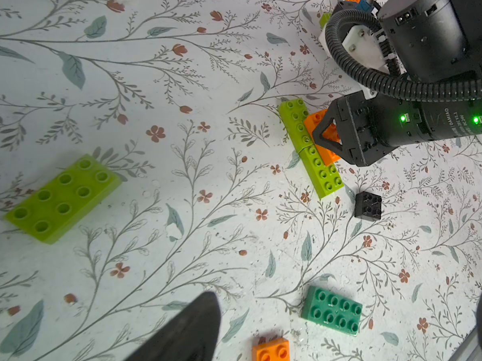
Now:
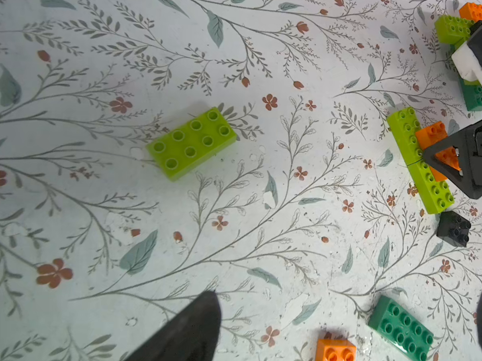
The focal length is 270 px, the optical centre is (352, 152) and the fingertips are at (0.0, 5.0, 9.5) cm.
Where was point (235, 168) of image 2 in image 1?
[127, 210]
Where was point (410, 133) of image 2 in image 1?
[297, 121]
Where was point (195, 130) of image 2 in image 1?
[65, 184]
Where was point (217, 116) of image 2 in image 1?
[90, 163]
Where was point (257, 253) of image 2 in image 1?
[170, 287]
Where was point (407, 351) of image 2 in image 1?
[340, 327]
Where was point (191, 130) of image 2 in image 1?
[60, 186]
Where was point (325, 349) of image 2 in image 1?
[258, 354]
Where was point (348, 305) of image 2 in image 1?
[277, 306]
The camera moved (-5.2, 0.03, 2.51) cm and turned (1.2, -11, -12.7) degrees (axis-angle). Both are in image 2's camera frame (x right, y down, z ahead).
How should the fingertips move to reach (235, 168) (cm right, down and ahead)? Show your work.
In image 1: (127, 210)
Lens distortion: small
With the camera's turn undone = (127, 210) rotated by (-1.2, 11, 12.7) degrees = (196, 169)
Shift in x = 196 - 235 = -39 px
Pixels from centre = 196 - 352 = -156 px
Depth = (focal length * move right - pixels from centre * move ahead) / shift = (270 * (-5.2) - (-156) * 2.51) / (-39) = (-1404 - (-391.56)) / (-39) = -1012.44 / (-39) = 26.0 cm
Right of the camera = (x - centre x) * depth / focal length = (235 - 352) * 26.0 / 270 = -11.3 cm
Down from the camera = (y - centre y) * depth / focal length = (168 - 152) * 26.0 / 270 = 1.5 cm
Offset = (right, down, depth) - fingertips = (-11.3, 1.5, 26.0) - (0.0, 5.0, 9.5) = (-11.3, -3.5, 16.5) cm
Between the fingers? no
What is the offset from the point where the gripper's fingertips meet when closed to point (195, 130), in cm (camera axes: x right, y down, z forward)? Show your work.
In image 1: (65, 184)
Lens distortion: small
With the camera's turn undone = (65, 184) rotated by (-1.2, 11, 12.7) degrees = (157, 135)
Shift in x = 157 - 195 = -38 px
Pixels from centre = 157 - 352 = -195 px
Depth = (focal length * move right - pixels from centre * move ahead) / shift = (270 * (-5.2) - (-195) * 2.51) / (-38) = (-1404 - (-489.45)) / (-38) = -914.55 / (-38) = 24.1 cm
Right of the camera: about -14.0 cm
Down from the camera: about -1.8 cm
Offset = (right, down, depth) - fingertips = (-14.0, -1.8, 24.1) - (0.0, 5.0, 9.5) = (-14.0, -6.8, 14.6) cm
Between the fingers? no
